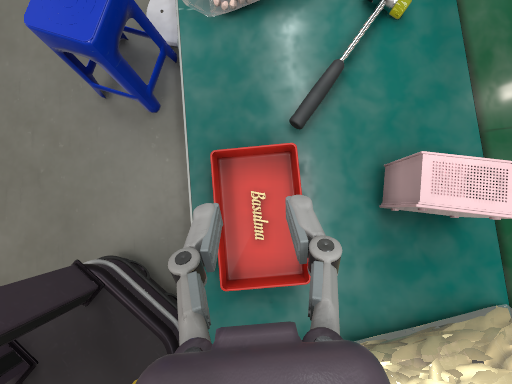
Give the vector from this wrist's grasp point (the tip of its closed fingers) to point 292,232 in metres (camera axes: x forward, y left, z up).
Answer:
(-0.007, -0.019, -0.004)

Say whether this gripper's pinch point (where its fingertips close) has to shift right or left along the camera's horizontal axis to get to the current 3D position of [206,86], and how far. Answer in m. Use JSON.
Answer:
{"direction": "left", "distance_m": 0.078}

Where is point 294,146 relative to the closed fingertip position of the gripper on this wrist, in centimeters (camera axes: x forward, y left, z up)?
(19.2, -5.4, 7.8)

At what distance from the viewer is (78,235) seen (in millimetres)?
1104

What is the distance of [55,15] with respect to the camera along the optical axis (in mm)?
736

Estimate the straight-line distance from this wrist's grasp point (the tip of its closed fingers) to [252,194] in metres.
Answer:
0.226

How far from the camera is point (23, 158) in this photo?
1141 mm

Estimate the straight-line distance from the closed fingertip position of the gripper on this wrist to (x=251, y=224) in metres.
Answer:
0.224

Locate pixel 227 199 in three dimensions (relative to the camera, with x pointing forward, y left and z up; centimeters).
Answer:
(34.5, 4.3, -1.1)

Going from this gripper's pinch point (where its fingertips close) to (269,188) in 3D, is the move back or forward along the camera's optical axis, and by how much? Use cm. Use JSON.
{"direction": "forward", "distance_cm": 22.5}

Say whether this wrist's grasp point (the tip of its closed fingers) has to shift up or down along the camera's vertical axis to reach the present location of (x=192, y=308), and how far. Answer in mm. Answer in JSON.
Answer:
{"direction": "down", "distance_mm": 23}

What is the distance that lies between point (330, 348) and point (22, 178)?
5.262 ft

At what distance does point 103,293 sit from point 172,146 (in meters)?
0.680

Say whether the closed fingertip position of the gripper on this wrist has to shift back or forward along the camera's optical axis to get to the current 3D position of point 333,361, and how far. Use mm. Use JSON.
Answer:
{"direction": "back", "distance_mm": 70}

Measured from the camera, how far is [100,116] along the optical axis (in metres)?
1.148

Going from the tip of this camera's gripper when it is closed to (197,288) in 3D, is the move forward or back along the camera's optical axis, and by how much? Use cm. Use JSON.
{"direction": "back", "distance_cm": 3.8}

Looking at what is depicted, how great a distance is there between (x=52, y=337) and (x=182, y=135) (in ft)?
3.053

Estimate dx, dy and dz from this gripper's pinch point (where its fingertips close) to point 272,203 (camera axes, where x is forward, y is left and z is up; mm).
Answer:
(223, -26, -2)

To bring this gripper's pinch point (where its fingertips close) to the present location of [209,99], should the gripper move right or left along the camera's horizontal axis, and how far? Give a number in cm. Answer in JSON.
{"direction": "left", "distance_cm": 7.3}

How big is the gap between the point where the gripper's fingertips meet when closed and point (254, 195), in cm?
22.5
